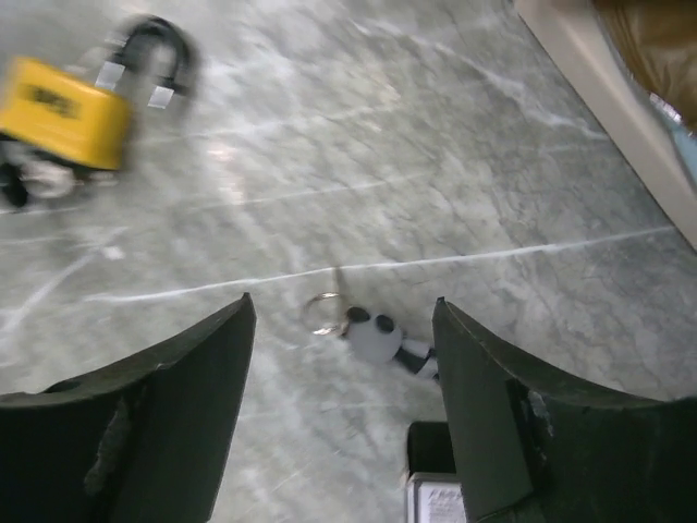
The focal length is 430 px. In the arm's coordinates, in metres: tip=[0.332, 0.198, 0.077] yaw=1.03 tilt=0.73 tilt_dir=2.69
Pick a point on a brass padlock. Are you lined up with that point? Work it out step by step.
Brass padlock: pixel (71, 120)
Where the gripper would land if lowered straight down: (358, 275)
Offset right in the picture: about -0.126 m
Offset up in the picture: about 0.074 m
Picture right, in the arm's axes = (cos(yaw), sin(yaw)) = (cos(1.03), sin(1.03)) = (0.515, 0.857)
Picture up, in the arm's axes = (-sin(yaw), cos(yaw)) = (-0.857, 0.515)
Move = offset right * picture right + offset up * picture up = -0.126 * (0.515, 0.857) + 0.074 * (-0.857, 0.515) = (-0.128, -0.070) m
Goal = tip + move = (0.332, 0.198) + (-0.128, -0.070) = (0.204, 0.128) m
Distance to move = sqrt((-0.128)^2 + (-0.070)^2) = 0.146 m
Lined up (within 0.02 m)? 0.146 >= 0.02, so no
